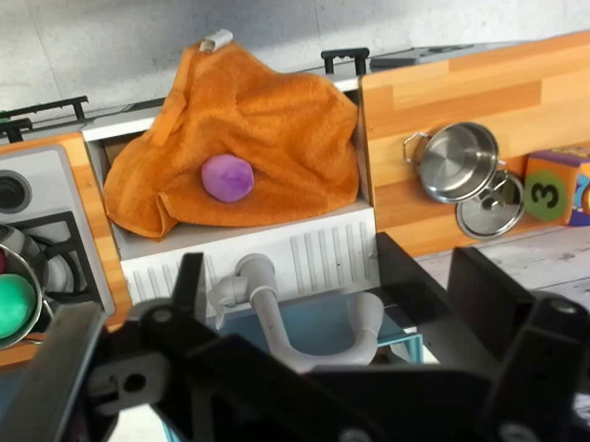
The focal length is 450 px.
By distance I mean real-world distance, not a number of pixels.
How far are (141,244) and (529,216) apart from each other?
0.505 meters

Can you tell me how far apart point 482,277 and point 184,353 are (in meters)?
0.090

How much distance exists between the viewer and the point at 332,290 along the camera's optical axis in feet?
1.962

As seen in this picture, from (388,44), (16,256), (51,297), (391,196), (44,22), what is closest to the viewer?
(16,256)

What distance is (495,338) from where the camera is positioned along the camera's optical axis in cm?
13.1

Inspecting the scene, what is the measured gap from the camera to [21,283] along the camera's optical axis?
44.0cm

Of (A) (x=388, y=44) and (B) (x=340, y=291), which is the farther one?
(A) (x=388, y=44)

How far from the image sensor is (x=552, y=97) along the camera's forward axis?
566 mm

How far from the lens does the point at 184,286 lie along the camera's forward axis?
123 mm

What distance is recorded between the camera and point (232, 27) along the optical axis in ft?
3.230

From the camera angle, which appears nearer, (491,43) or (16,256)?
(16,256)

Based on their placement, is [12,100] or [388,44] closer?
[12,100]

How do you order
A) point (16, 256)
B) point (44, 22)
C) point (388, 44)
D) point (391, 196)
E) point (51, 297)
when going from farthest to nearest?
1. point (388, 44)
2. point (44, 22)
3. point (391, 196)
4. point (51, 297)
5. point (16, 256)

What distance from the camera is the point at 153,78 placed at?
0.982m

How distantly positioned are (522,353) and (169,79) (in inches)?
40.07

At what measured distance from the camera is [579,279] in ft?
1.663

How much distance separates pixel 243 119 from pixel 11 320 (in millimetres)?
320

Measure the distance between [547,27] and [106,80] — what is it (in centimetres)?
105.1

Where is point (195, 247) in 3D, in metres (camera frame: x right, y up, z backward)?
(-0.122, -0.032, -0.543)

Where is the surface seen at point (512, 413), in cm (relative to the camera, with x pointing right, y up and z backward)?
(3.4, -3.0, -7.4)

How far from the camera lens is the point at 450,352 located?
1.410ft

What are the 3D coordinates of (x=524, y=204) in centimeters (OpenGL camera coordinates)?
(29.2, 2.2, -60.5)

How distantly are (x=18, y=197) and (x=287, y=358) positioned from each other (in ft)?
1.101
